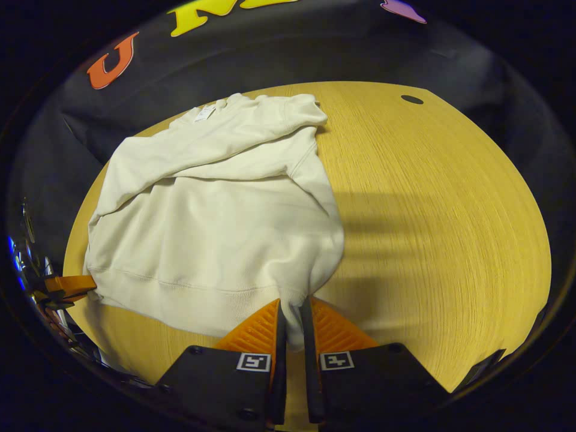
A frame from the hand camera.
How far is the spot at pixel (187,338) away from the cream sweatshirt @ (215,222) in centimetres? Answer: Approximately 13.8 centimetres
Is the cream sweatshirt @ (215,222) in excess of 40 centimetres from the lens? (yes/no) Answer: No
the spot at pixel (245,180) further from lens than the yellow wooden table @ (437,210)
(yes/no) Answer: Yes
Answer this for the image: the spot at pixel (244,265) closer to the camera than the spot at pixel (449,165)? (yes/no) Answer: Yes
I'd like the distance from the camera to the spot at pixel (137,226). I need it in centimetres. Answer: Approximately 20.2 centimetres
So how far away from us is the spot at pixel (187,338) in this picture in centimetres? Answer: Approximately 12.8 centimetres
